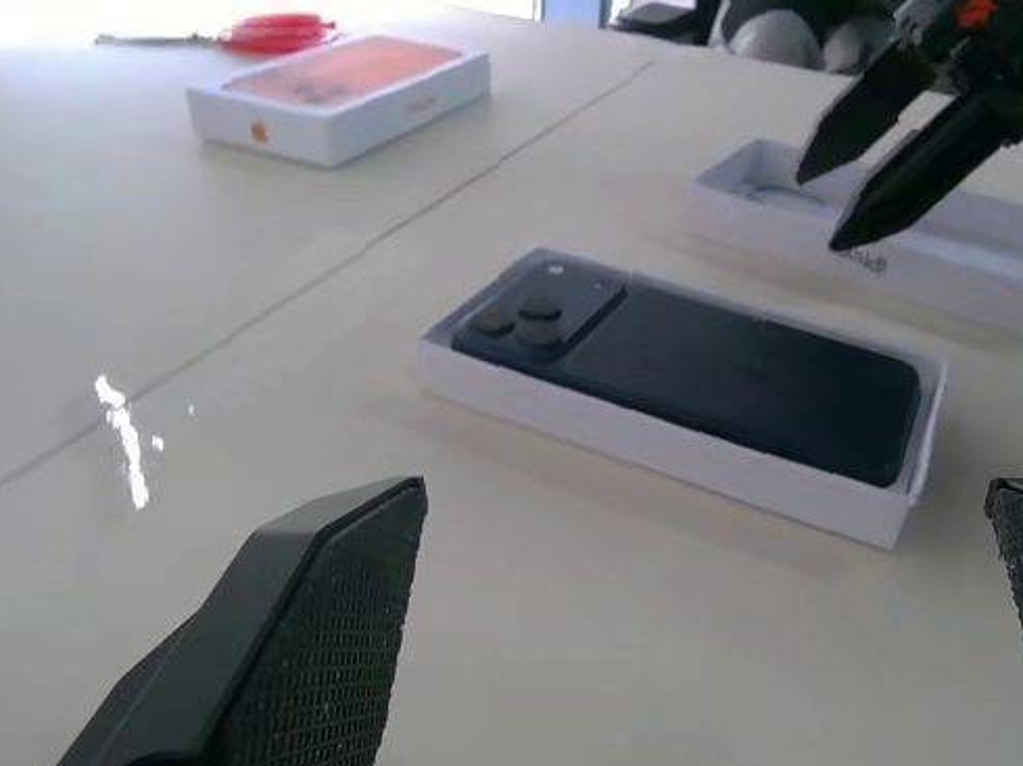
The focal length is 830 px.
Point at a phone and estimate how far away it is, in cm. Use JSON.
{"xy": [769, 387], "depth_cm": 27.1}
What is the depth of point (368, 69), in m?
0.495
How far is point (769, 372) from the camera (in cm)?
27.9
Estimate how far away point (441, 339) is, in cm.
28.3
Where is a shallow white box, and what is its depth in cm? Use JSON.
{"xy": [848, 508], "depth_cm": 24.2}
